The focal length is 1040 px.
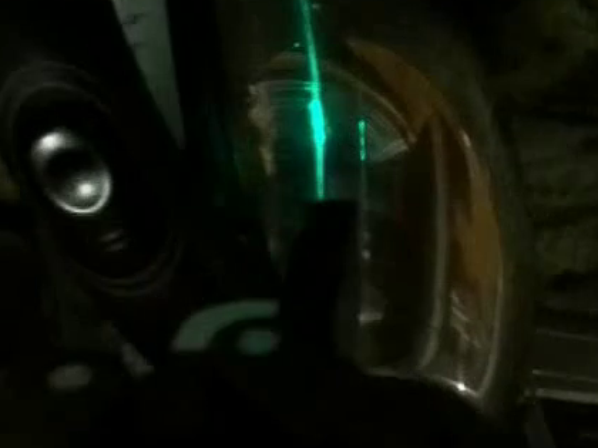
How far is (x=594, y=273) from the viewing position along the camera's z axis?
49.8cm

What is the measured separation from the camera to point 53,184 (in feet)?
0.68

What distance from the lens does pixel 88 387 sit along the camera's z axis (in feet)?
0.36

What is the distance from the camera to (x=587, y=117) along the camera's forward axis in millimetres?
440

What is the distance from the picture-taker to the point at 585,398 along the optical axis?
0.44 metres

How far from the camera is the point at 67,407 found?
0.11 metres

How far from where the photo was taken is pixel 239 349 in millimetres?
117

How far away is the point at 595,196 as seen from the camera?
1.534 feet

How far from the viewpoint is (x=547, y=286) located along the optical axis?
0.50 meters
